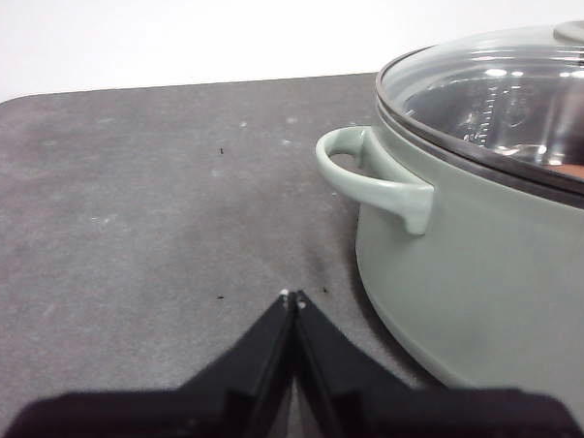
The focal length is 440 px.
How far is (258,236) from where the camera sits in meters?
0.358

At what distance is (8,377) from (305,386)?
0.760 ft

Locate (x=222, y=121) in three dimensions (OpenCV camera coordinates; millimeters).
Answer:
(-91, -128, 576)

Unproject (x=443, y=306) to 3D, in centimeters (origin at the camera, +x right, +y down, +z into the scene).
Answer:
(6.9, 4.0, 20.3)

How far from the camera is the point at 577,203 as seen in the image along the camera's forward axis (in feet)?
0.472

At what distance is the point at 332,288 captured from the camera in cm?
30.5

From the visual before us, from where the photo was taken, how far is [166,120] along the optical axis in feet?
1.929

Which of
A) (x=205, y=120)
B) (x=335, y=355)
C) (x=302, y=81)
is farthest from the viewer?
(x=302, y=81)

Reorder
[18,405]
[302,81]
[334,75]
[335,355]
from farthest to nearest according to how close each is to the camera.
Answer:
[334,75], [302,81], [18,405], [335,355]

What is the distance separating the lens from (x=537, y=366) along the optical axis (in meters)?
0.177

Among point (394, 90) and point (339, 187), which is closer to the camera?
point (339, 187)

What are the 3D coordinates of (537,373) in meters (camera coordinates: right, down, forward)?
(0.099, 0.063, 0.179)

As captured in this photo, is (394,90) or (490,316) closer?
(490,316)

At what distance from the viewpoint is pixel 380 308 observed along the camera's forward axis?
0.253m

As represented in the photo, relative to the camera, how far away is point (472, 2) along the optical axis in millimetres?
724

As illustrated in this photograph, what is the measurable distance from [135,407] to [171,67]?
73.2cm

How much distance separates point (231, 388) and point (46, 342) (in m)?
0.244

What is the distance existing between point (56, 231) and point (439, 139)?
1.081 ft

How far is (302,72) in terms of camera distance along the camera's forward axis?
29.54 inches

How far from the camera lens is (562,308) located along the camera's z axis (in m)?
0.161

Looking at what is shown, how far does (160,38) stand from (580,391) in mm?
699

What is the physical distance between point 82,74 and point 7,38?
0.363ft
